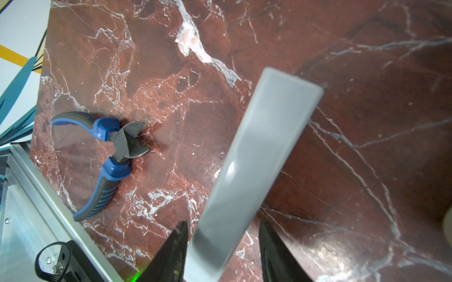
> Is the blue-handled pliers at (122, 146)'s center x pixel coordinate greater than the grey stick at (268, 136)'s?
no
> In a horizontally flipped copy of this photo, is the blue-handled pliers at (122, 146) to the right or left of the grey stick at (268, 136)?
right
> In a depth map from this camera where larger values mean farther, would the blue-handled pliers at (122, 146) have a smaller value than the grey stick at (268, 136)?
no
> If the two were slid sideways, each keeping its distance from the camera, until they overlapped in the picture, which of the grey stick at (268, 136) or the blue-handled pliers at (122, 146) would be partly hidden?
the blue-handled pliers
